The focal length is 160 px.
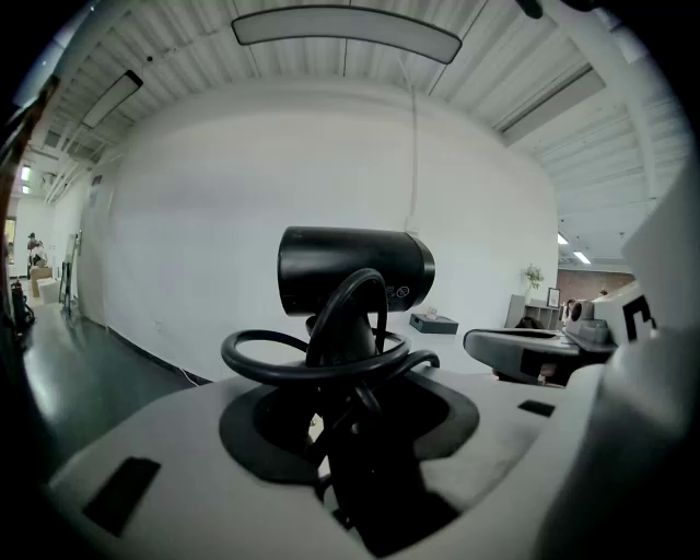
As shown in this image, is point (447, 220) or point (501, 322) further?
point (501, 322)

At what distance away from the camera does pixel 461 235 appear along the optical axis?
3.159ft

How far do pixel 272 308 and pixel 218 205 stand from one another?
0.70 meters

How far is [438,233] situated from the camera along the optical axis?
0.94 metres

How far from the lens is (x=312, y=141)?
2.614 feet

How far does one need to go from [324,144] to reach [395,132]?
18.91 inches

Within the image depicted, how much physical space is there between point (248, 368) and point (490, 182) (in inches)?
66.12

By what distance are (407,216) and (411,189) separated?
176 millimetres

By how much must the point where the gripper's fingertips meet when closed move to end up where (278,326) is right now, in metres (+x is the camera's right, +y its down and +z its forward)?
(-0.417, 0.209, 0.766)

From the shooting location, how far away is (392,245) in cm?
12.6

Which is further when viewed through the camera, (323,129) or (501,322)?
(501,322)

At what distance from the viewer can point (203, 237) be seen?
77.0 centimetres

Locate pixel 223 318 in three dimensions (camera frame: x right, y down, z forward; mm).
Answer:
(-755, 229, 830)

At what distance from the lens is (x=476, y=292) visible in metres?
1.02

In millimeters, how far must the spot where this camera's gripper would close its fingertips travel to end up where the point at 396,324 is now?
876

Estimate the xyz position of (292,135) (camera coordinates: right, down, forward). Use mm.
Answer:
(-350, -881, 776)

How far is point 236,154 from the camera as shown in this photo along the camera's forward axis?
0.74 meters

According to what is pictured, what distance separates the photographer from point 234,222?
0.79 m

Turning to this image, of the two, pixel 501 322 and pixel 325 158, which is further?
pixel 501 322

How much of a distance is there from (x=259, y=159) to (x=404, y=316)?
4.199ft

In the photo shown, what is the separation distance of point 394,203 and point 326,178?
0.41m

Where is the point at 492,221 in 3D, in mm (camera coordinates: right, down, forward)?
(1082, -450, 988)

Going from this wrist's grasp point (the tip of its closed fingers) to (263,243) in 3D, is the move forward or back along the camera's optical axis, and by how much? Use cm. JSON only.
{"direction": "forward", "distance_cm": 71.4}

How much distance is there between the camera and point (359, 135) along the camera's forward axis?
825mm

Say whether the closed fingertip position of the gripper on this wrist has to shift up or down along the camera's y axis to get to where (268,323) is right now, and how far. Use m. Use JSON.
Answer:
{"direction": "down", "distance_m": 0.191}
